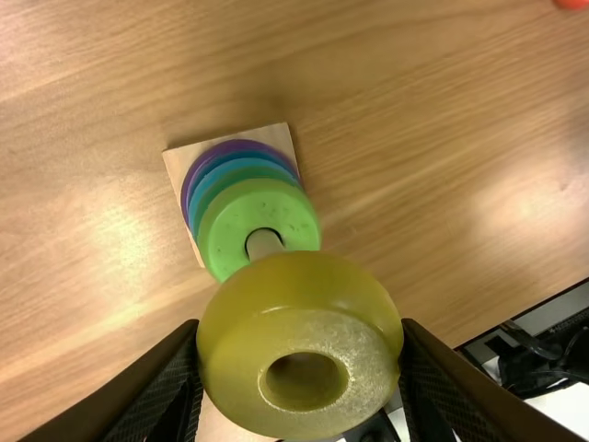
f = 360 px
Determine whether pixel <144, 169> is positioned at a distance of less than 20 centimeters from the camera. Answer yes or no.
no
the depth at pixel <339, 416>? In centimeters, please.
8.2 centimeters
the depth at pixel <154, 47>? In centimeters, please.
22.5 centimeters
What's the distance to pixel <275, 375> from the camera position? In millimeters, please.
83 millimeters
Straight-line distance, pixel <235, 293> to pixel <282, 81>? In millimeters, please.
205 millimeters
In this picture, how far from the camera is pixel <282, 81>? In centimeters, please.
24.9 centimeters
